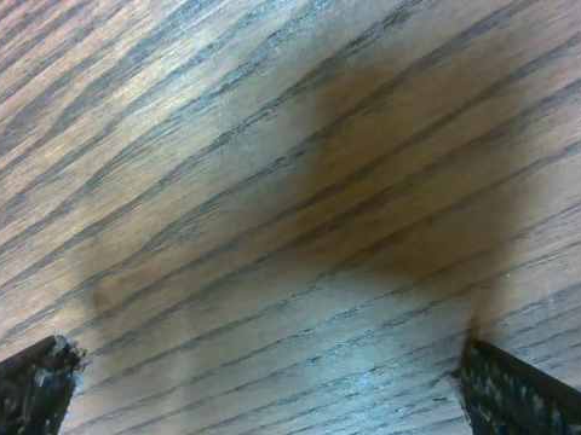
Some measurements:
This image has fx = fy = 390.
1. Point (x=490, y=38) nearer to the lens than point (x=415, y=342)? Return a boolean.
true
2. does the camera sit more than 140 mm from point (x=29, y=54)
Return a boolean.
false
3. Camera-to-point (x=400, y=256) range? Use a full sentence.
The picture puts point (x=400, y=256) at a depth of 93 mm.
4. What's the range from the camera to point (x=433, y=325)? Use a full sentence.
Point (x=433, y=325) is at a depth of 98 mm.
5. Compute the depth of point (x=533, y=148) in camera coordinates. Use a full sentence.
Looking through the camera, point (x=533, y=148) is about 83 mm away.
